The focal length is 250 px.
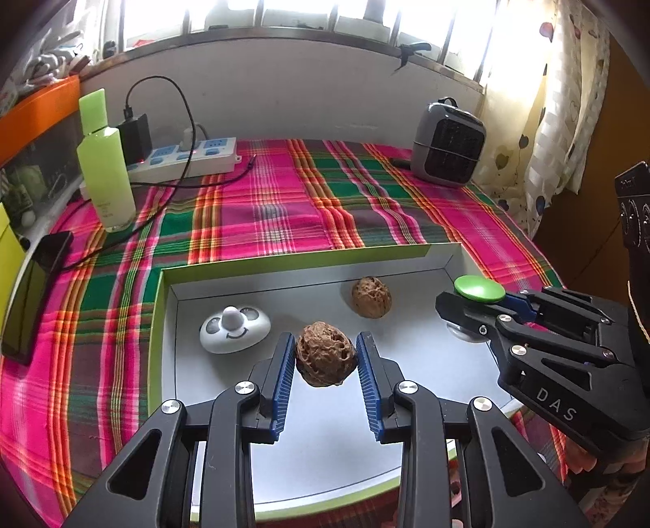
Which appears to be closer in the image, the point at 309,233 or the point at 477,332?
the point at 477,332

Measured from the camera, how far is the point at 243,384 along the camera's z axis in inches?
3.14

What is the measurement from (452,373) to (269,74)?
1.731 feet

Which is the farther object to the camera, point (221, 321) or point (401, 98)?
point (401, 98)

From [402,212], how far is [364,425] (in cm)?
23.7

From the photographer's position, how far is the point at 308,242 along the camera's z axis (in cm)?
22.3

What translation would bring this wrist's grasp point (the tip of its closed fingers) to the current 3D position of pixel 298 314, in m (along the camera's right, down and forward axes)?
(-0.018, -0.008, 0.042)

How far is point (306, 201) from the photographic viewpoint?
0.876ft

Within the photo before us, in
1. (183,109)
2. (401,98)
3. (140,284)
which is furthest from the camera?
(401,98)

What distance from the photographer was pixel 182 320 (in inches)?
6.03

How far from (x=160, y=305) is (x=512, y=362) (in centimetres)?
18.2

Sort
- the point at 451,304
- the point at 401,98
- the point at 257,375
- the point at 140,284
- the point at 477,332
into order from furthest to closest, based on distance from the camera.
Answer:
the point at 401,98 > the point at 140,284 > the point at 451,304 > the point at 477,332 > the point at 257,375

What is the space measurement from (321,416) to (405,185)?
319mm

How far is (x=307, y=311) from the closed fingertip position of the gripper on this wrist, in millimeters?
47

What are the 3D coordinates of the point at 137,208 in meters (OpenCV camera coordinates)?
(-0.223, -0.080, 0.229)

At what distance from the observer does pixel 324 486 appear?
0.334ft

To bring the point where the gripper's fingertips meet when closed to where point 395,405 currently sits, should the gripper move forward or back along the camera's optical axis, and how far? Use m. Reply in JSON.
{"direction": "back", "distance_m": 0.057}

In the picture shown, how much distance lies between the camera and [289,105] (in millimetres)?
409

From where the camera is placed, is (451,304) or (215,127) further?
(215,127)

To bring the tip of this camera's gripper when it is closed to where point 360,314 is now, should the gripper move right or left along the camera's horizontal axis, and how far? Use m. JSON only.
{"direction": "right", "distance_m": 0.026}

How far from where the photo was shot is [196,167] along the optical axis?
10.61 inches

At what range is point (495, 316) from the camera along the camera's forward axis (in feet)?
0.357

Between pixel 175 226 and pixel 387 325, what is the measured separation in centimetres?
21.5

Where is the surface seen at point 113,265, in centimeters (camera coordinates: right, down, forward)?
(-19.9, -1.0, 17.3)

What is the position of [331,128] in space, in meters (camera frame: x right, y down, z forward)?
(0.014, -0.315, 0.470)

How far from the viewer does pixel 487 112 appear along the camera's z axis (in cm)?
45.5

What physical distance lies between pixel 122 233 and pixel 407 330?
0.953ft
